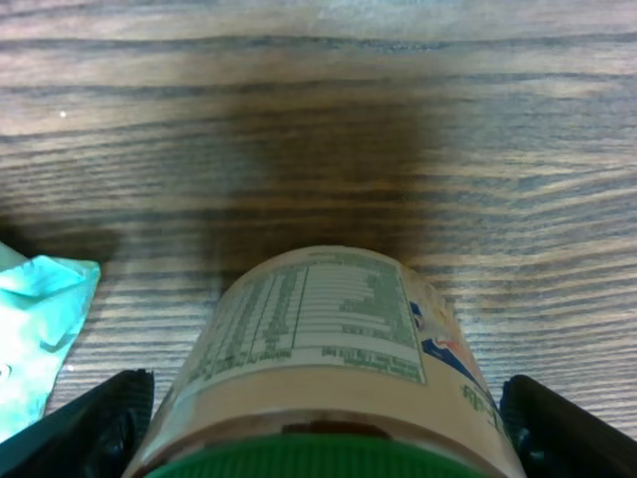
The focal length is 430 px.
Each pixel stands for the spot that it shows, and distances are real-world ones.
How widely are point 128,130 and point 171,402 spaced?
0.206 ft

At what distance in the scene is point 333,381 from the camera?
0.198 feet

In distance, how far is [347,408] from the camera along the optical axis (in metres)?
0.056

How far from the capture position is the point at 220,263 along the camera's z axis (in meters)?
0.110

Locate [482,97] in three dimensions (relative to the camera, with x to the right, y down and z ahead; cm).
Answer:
(3.6, -3.1, 9.3)

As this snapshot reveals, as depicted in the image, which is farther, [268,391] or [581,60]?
[581,60]

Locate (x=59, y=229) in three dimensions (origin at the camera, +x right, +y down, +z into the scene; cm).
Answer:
(-6.5, -0.2, 10.9)

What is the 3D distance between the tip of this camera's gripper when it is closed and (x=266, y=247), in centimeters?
3.8

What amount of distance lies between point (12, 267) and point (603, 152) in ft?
0.432

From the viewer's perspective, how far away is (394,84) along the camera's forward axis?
0.305 ft

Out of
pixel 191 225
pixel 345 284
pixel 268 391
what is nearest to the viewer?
pixel 268 391

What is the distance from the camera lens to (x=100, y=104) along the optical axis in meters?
0.098

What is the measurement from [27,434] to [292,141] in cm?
7.2

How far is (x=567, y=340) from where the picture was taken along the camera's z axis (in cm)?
11.3

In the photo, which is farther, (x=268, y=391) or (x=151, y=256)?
(x=151, y=256)

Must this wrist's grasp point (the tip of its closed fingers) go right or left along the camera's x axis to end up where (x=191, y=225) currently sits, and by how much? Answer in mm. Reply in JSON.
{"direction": "left", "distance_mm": 33}

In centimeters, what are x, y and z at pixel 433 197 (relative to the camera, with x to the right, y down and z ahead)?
(2.7, -1.0, 10.1)

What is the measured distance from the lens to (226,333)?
80mm

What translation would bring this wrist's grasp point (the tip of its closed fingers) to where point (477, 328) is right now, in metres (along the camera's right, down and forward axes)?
(0.040, -0.011, 0.018)

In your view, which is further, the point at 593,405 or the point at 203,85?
the point at 593,405

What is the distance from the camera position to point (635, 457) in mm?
58

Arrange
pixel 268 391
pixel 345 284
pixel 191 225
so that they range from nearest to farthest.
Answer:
pixel 268 391
pixel 345 284
pixel 191 225

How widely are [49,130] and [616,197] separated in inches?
5.25

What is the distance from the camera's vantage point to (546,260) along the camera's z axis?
10.5 centimetres

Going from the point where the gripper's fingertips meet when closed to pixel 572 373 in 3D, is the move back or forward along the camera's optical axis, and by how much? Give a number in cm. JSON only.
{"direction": "forward", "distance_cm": 2.2}
